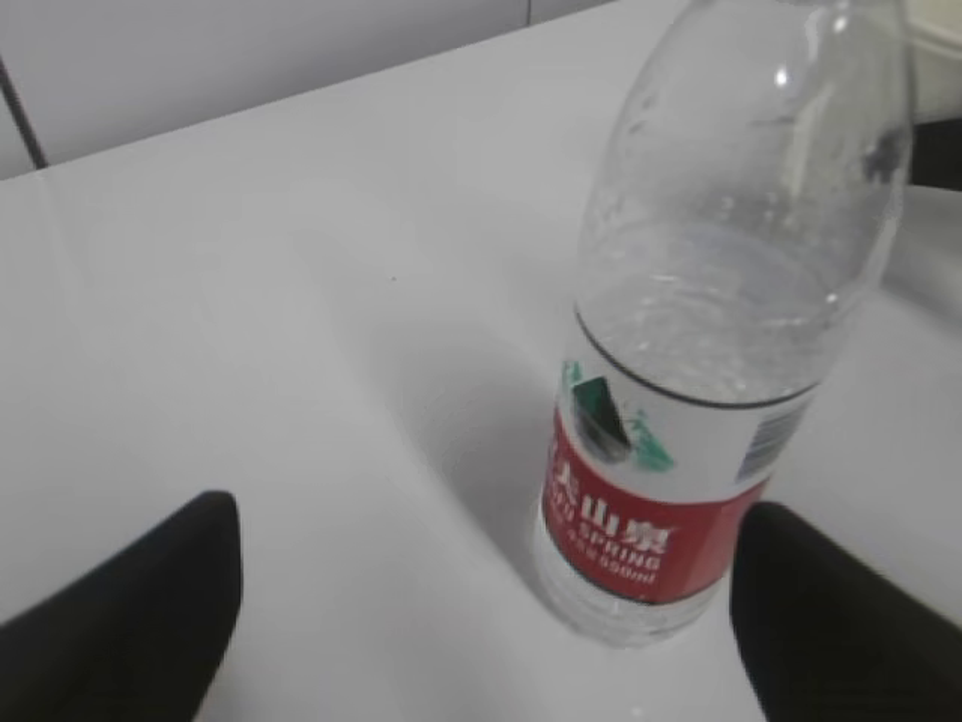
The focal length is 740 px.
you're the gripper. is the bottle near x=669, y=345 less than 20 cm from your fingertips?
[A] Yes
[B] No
A
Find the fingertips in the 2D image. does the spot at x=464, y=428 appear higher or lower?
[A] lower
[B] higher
B
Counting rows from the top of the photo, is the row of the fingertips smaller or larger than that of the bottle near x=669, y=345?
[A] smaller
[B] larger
B
